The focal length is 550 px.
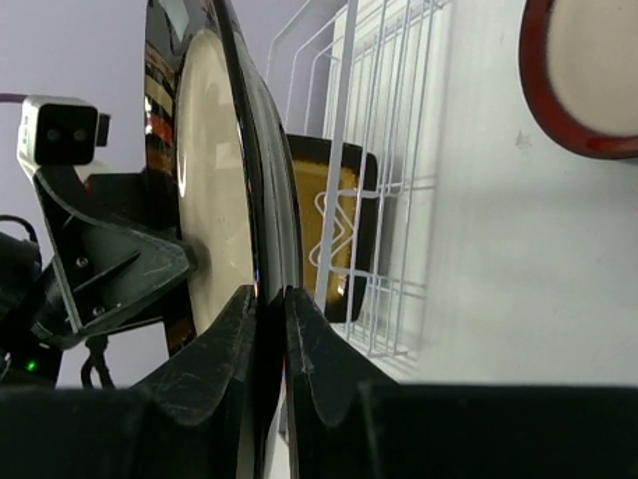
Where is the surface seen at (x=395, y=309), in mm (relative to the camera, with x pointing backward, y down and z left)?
(-602, 74, -81)

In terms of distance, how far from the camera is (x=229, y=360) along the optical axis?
3.57 inches

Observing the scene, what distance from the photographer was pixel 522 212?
1.415 ft

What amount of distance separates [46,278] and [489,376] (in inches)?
13.28

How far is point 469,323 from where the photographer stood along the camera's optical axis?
0.478 meters

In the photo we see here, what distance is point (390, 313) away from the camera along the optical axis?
0.611 m

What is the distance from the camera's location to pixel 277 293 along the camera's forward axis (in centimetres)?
14.0

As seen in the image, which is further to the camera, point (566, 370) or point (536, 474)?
point (566, 370)

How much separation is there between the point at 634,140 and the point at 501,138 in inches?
5.70

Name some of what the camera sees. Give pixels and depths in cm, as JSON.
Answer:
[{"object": "red plate", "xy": [633, 16], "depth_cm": 34.6}]

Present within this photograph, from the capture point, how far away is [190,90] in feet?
0.786

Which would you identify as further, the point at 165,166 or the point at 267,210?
the point at 165,166

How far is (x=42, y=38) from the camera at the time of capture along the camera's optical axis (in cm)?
76.6

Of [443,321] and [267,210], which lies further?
[443,321]

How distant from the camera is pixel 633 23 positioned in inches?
13.60

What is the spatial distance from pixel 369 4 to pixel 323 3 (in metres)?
0.178

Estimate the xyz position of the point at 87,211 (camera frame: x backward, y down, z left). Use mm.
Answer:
(-288, -15, 126)

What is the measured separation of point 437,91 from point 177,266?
389 millimetres
